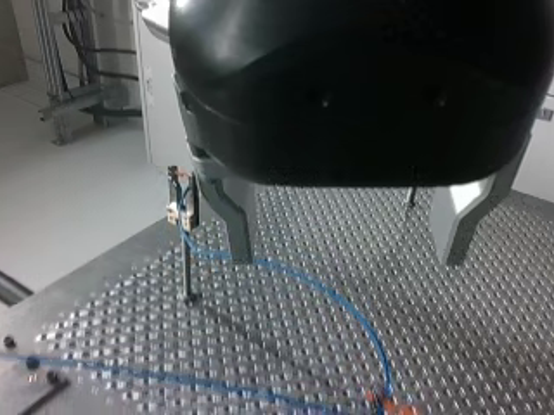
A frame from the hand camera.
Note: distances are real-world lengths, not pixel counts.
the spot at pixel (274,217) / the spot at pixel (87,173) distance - 157.8 centimeters
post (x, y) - (187,268)
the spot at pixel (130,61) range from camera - 226.1 centimeters
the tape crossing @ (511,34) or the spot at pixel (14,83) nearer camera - Not visible
